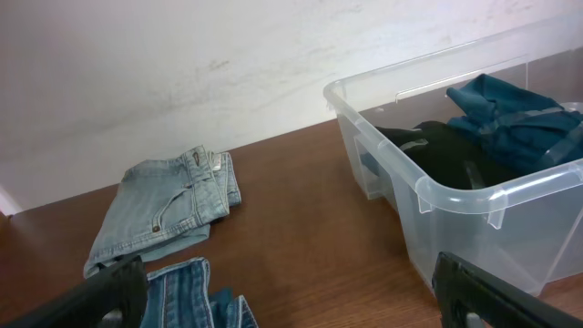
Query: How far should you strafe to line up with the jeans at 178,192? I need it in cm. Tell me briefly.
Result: Roughly 18cm to the left.
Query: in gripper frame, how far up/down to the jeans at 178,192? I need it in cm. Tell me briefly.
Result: Move 17cm down.
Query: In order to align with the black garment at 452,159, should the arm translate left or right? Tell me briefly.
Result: Right for the black garment at 452,159.
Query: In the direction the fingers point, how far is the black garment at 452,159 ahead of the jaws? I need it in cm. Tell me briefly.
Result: Approx. 20cm.
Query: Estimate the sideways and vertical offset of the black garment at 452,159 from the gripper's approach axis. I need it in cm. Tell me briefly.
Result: Move the gripper 16cm to the right and 5cm down.
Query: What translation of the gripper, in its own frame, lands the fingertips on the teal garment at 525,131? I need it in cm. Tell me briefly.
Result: It's 23cm to the right, 3cm down and 21cm forward.
